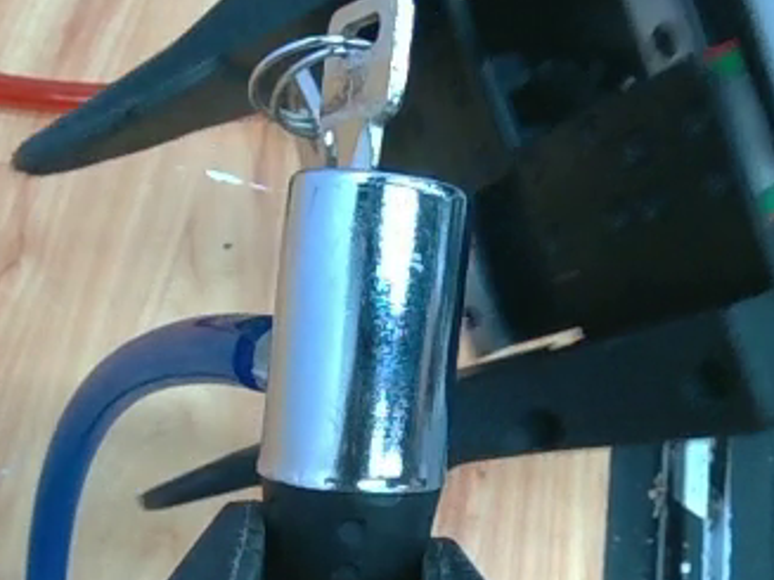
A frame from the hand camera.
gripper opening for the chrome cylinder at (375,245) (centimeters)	2
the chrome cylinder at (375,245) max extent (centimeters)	4
